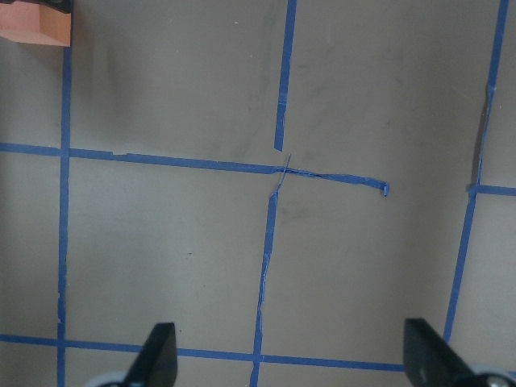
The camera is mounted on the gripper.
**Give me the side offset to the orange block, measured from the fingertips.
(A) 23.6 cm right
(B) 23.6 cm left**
(B)

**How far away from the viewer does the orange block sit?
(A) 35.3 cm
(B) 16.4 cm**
(A)

